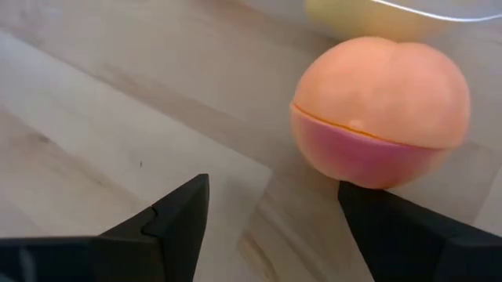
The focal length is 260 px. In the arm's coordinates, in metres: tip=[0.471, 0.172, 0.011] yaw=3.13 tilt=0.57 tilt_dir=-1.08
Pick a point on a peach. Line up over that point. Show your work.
Peach: pixel (380, 111)
Spot straight below the gripper: (276, 186)
Error right in the image ~ 0.038 m
Error up in the image ~ 0.021 m
Image right, in the arm's axes = (cos(yaw), sin(yaw)) = (cos(3.13), sin(3.13)) = (-1.000, 0.012)
Image up, in the arm's axes = (-sin(yaw), cos(yaw)) = (-0.012, -1.000)
Move = error right * image right + error up * image up = 0.038 * (-1.000, 0.012) + 0.021 * (-0.012, -1.000) = (-0.038, -0.021) m
Goal = tip + move = (0.471, 0.172) + (-0.038, -0.021) = (0.433, 0.151) m
Distance to move = sqrt((-0.038)**2 + (-0.021)**2) = 0.043 m
Lined up before the move (within 0.02 m)? 0.043 >= 0.02, so no
